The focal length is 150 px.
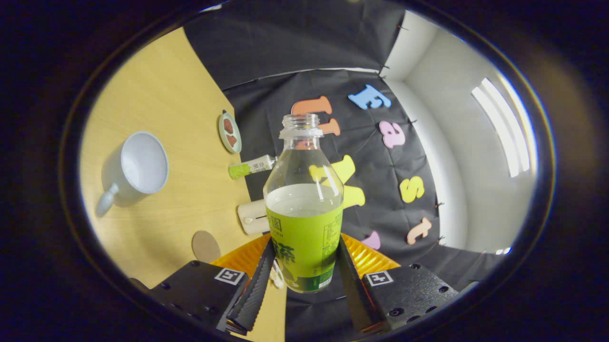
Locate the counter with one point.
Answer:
(162, 104)

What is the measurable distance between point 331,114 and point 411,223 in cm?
103.2

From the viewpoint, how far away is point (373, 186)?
2.925 ft

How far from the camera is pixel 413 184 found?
3.006 feet

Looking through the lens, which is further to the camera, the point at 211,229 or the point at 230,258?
the point at 211,229

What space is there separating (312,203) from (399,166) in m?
1.04

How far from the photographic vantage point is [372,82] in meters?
1.03

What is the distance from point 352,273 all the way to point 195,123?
599 mm

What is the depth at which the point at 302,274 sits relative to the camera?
0.352 ft

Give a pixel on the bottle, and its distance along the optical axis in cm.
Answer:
[304,209], 9.4 cm

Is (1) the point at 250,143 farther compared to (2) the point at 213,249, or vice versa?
(1) the point at 250,143

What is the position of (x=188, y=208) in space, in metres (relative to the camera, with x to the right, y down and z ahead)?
(-0.293, 0.097, 0.277)

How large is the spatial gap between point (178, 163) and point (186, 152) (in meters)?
0.06

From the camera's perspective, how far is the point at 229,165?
63.9 cm

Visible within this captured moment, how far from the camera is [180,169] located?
0.933ft

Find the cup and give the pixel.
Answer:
[138,171]

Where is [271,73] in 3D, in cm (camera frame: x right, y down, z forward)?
(-26.4, -82.6, 84.1)

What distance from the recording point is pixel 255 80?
2.785 ft

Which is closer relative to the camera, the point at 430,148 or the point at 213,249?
the point at 213,249

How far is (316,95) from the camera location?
0.93 m
